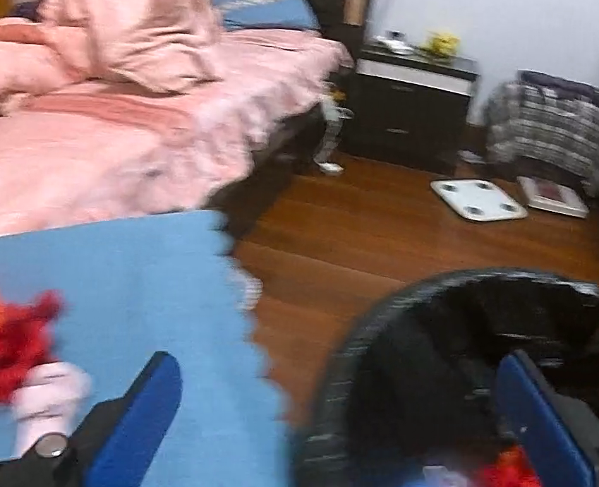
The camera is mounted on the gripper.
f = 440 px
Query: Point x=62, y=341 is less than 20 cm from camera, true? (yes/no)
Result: no
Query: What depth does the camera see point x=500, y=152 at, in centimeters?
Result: 169.2 cm
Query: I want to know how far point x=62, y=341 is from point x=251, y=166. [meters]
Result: 0.921 m
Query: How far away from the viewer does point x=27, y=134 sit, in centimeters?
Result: 75.1 cm
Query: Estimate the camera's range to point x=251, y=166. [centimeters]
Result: 116.0 cm
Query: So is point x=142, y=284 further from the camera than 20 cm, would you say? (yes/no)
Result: yes
